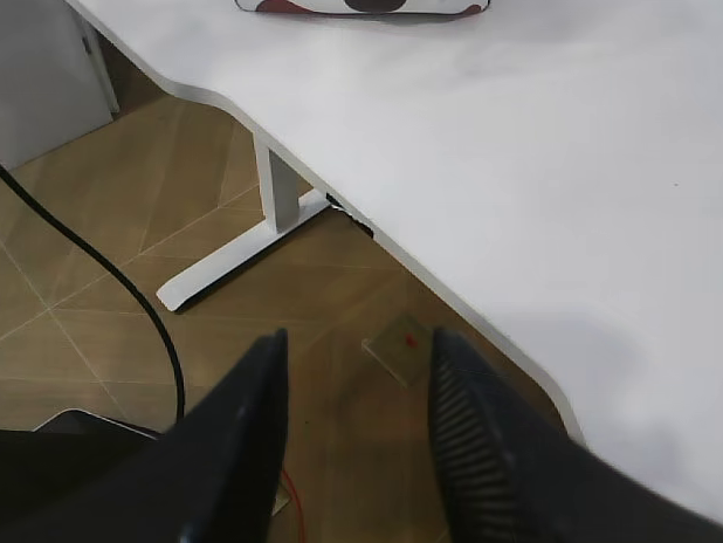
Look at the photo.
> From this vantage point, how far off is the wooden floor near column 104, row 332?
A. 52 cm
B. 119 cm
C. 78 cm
B
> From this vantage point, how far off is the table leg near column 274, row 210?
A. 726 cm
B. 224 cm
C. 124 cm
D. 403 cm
C
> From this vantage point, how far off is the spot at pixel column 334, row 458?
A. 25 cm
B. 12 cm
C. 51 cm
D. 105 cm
D
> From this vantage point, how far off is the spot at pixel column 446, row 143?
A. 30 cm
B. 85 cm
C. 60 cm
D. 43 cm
D
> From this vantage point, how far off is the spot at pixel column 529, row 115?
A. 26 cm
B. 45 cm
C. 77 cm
B
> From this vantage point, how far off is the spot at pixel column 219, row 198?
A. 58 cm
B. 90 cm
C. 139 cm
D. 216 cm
C
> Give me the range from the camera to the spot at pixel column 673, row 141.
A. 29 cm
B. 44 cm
B
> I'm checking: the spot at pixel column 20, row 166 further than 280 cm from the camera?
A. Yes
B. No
B
